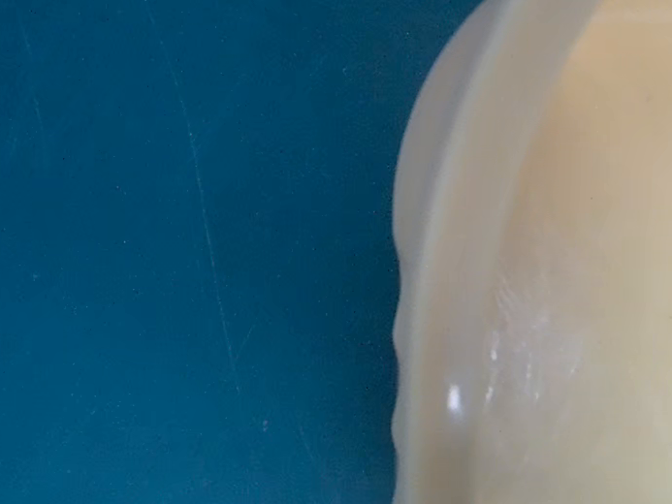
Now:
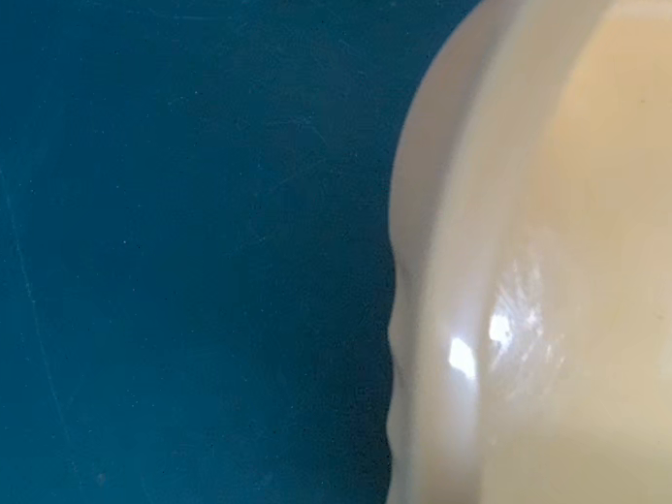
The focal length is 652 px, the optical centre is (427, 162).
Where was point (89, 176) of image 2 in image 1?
[269, 130]
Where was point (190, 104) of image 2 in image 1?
[363, 67]
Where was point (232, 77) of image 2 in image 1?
[403, 43]
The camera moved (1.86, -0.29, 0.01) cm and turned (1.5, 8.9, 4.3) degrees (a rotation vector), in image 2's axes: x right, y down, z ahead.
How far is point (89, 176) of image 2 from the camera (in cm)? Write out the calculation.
Same point in image 1: (269, 130)
Lens distortion: small
Corrected for the turn = (269, 130) rotated by (-1.5, -8.9, -4.3) degrees = (155, 162)
Parallax in x = 155 - 89 = 66 px
Pixels from centre = 155 - 427 = -272 px
Depth = (focal length * move right - pixels from centre * move ahead) / parallax = (652 * 1.86 - (-272) * 0.01) / 66 = (1212.72 - (-2.72)) / 66 = 1215.44 / 66 = 18.4 cm
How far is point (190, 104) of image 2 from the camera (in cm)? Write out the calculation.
Same point in image 1: (363, 67)
Lens distortion: small
Corrected for the turn = (363, 67) rotated by (-1.5, -8.9, -4.3) degrees = (252, 91)
Parallax in x = 252 - 190 = 62 px
Pixels from centre = 252 - 427 = -175 px
Depth = (focal length * move right - pixels from centre * move ahead) / parallax = (652 * 1.86 - (-175) * 0.01) / 62 = (1212.72 - (-1.75)) / 62 = 1214.47 / 62 = 19.6 cm
